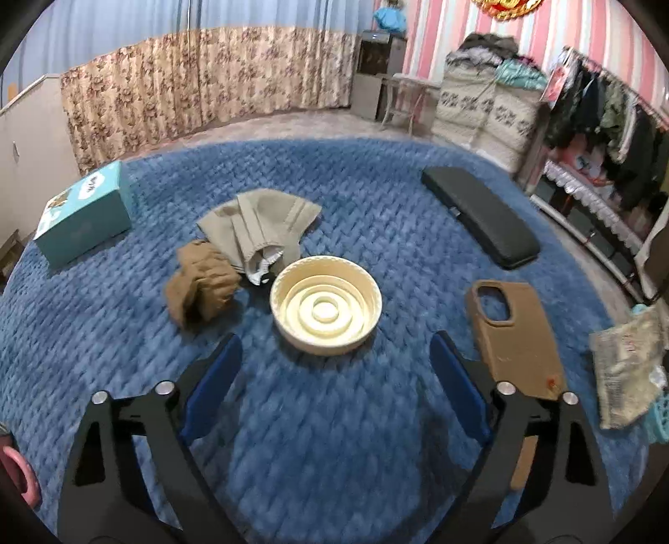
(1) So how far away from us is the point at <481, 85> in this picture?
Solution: about 129 centimetres
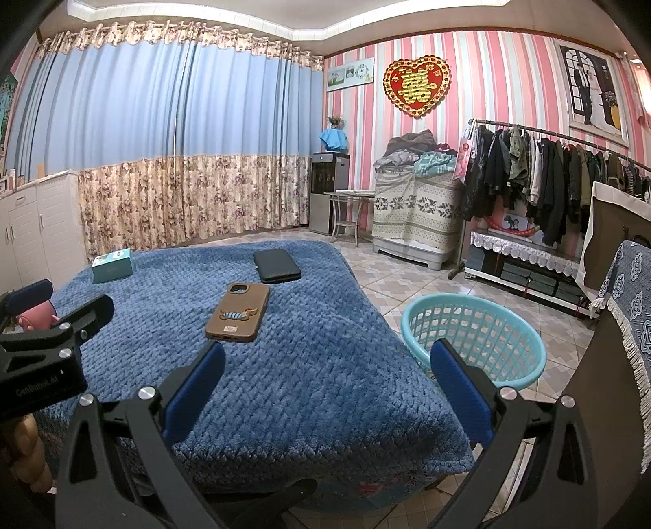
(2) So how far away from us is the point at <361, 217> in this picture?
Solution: about 289 centimetres
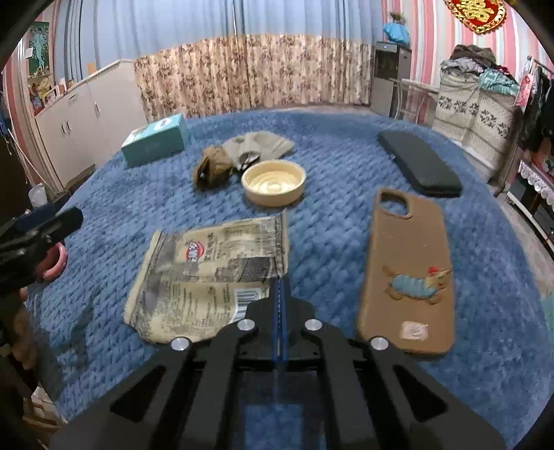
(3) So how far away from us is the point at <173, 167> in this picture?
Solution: about 27 centimetres
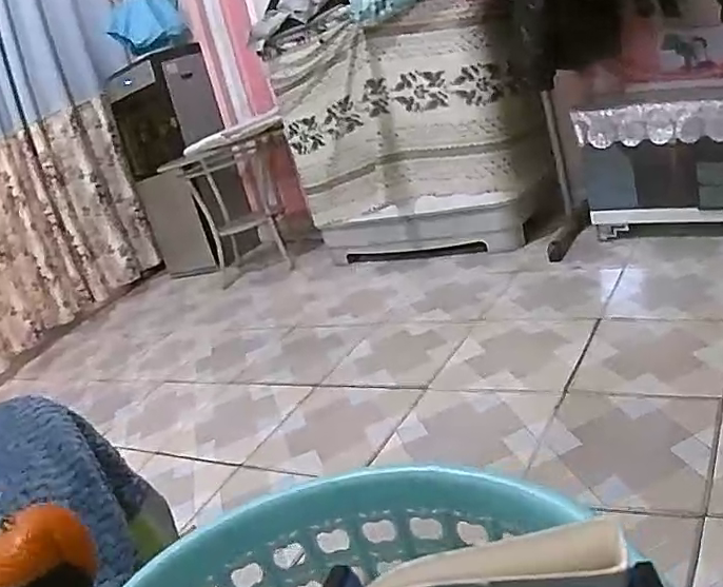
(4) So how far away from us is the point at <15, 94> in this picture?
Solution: about 256 centimetres
